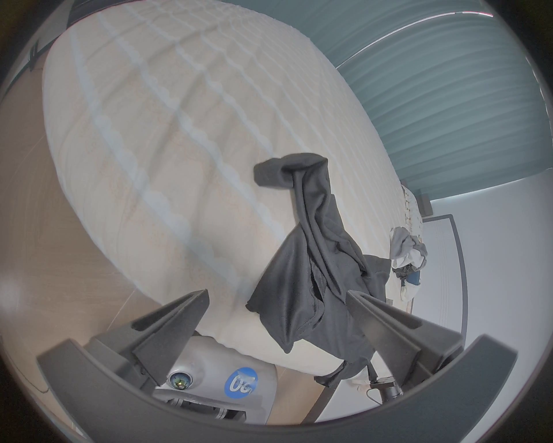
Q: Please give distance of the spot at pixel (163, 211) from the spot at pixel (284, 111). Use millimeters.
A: 248
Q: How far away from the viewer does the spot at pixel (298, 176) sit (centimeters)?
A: 19.3
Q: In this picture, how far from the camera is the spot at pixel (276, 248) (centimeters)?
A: 17.6
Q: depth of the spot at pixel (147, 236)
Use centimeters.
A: 10.2
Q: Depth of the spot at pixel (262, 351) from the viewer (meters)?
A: 0.145
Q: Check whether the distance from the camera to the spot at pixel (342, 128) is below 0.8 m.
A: yes
